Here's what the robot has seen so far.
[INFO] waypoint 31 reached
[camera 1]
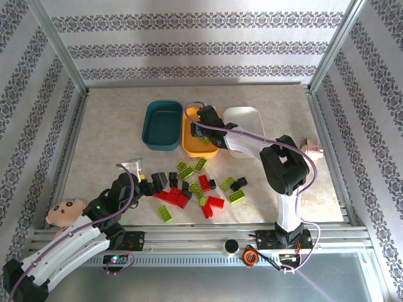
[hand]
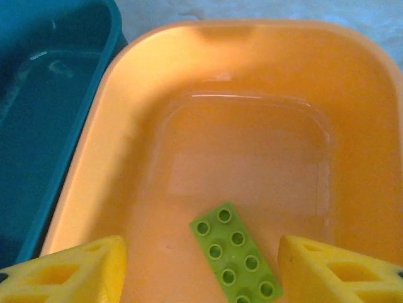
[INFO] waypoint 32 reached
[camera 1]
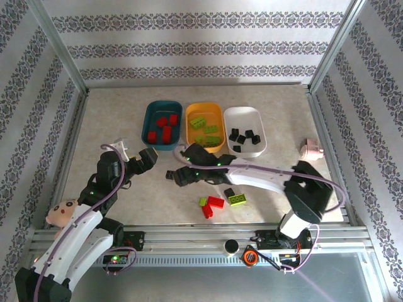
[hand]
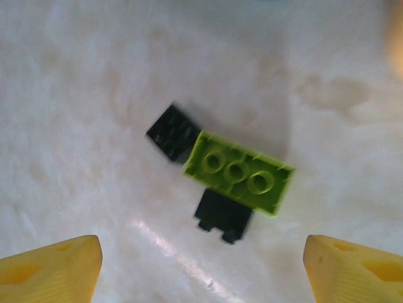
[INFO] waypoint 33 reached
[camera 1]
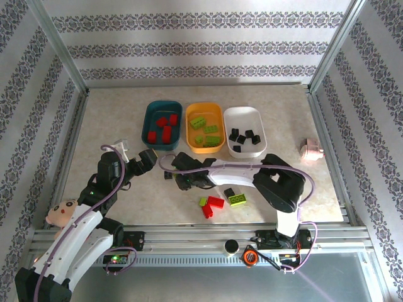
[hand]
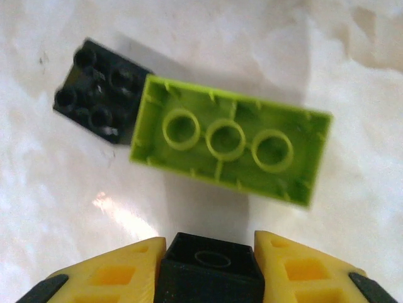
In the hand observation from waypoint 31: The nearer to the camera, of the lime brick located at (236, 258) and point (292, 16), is the lime brick located at (236, 258).
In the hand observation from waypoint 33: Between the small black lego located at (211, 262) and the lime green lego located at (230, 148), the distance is 3.7 centimeters.
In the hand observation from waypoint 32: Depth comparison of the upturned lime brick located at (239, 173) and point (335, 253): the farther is the upturned lime brick located at (239, 173).
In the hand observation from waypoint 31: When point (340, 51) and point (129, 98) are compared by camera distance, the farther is point (129, 98).
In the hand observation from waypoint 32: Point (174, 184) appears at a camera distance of 18.8 centimeters.
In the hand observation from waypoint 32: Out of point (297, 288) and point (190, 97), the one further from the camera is point (190, 97).
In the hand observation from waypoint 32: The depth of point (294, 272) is 15.7 centimeters.
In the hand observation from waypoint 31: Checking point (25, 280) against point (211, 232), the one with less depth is point (25, 280).
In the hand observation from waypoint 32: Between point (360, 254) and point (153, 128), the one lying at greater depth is point (153, 128).
